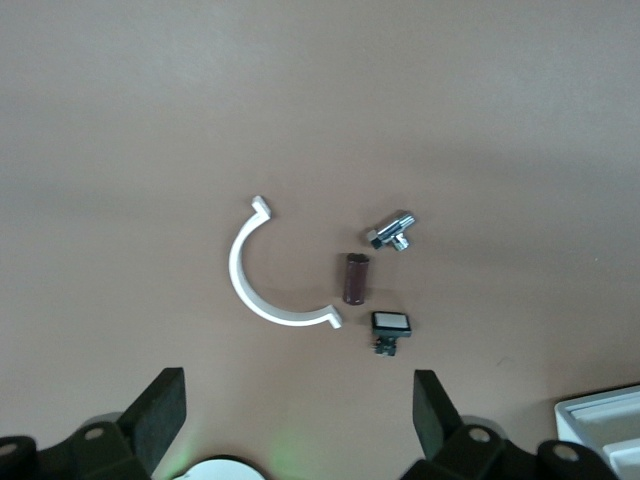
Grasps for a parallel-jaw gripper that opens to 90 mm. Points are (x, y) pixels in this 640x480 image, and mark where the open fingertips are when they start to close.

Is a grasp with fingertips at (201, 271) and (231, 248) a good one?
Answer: No

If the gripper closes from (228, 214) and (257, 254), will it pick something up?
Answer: Yes

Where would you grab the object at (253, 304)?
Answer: [[235, 304], [264, 281]]

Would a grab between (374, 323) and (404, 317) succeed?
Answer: No

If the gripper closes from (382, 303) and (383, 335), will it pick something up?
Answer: Yes

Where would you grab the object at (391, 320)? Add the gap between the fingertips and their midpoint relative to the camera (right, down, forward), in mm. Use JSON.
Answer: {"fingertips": [[365, 314], [414, 322]], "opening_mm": 68, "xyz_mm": [91, 100, 522]}

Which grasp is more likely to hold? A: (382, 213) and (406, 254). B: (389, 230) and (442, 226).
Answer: A

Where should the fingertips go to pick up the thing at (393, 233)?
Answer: [[383, 214], [404, 253]]

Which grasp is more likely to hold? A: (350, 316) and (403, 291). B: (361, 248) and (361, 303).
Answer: B

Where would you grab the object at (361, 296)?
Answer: [[336, 275], [373, 278]]

